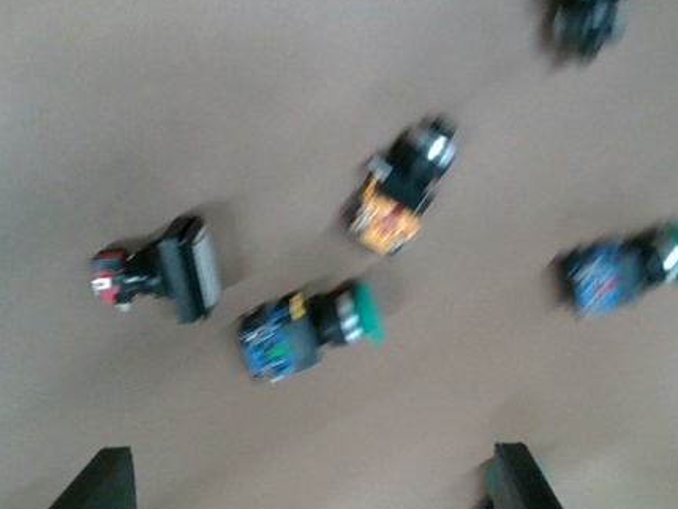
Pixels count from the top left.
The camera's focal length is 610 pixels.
the surface at (424, 429) ↔ the surface at (351, 457) distance = 2.1 in
extra depth of the surface at (625, 285) over the surface at (514, 460) = 9.1 in
the surface at (357, 299) depth (from camera) = 13.7 in
the surface at (504, 489) range from camera = 5.5 in
the surface at (288, 133) distance to camera = 12.9 in
the surface at (504, 489)–the surface at (357, 299) distance = 8.3 in
